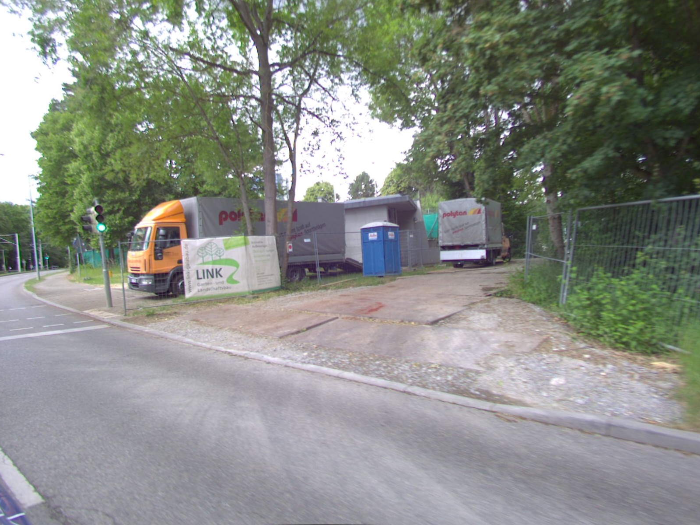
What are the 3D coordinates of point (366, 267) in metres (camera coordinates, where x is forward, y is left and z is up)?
(21.31, -0.78, -0.25)

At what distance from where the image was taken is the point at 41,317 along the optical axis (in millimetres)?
11851

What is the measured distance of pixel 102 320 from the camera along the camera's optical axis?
434 inches

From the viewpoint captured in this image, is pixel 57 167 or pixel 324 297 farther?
pixel 57 167

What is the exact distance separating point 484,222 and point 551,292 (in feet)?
36.9

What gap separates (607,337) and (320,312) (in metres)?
5.15

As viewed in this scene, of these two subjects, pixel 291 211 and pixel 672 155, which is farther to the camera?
pixel 291 211

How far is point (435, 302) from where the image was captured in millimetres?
9314

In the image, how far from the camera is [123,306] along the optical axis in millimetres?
13419

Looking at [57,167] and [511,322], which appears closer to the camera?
[511,322]

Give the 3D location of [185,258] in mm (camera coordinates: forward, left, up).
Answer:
(15069, 5809, 147)

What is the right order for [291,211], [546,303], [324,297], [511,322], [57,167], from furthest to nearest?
[57,167] > [291,211] > [324,297] > [546,303] > [511,322]

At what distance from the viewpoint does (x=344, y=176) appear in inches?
701

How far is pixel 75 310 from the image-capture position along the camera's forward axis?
13.4 meters

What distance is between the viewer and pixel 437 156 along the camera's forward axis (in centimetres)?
728

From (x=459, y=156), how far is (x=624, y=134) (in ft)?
8.22

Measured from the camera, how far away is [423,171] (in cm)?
3079

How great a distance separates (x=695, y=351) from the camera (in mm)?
5307

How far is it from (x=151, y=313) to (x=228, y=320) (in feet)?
10.5

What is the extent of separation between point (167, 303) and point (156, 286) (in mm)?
2758

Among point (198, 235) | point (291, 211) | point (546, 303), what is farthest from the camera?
point (291, 211)

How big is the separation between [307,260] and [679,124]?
14399 millimetres

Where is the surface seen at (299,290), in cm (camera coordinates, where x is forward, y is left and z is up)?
(1450, 168, -91)
